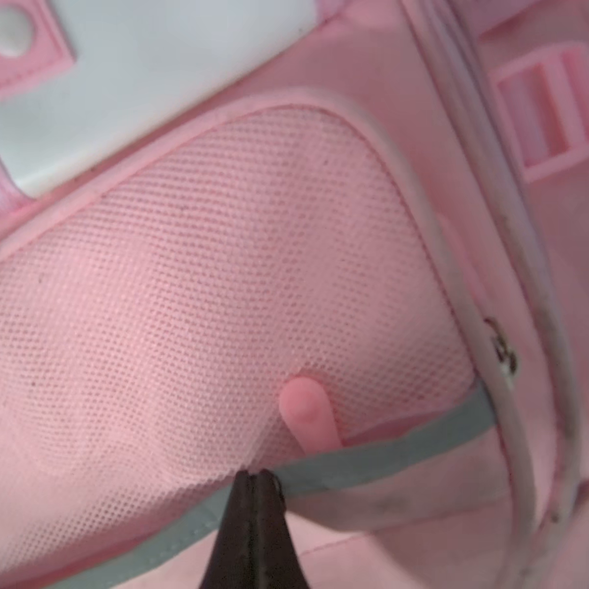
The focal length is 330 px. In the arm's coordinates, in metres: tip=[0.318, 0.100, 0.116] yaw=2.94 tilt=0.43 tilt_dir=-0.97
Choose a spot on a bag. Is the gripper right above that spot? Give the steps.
Bag: pixel (321, 291)
Spot straight below the gripper: (258, 471)
Error right in the image ~ 0.017 m
Error up in the image ~ 0.051 m
Image right, in the arm's axes = (cos(yaw), sin(yaw)) = (cos(2.94), sin(2.94)) = (-0.980, 0.200)
Image up, in the arm's axes = (-sin(yaw), cos(yaw)) = (-0.200, -0.980)
Move = error right * image right + error up * image up = 0.017 * (-0.980, 0.200) + 0.051 * (-0.200, -0.980) = (-0.027, -0.047) m
Goal = tip + move = (0.318, 0.100) + (-0.027, -0.047) = (0.291, 0.053) m
Length of the move = sqrt((-0.027)**2 + (-0.047)**2) = 0.054 m
Lined up (within 0.02 m)? 0.054 >= 0.02, so no
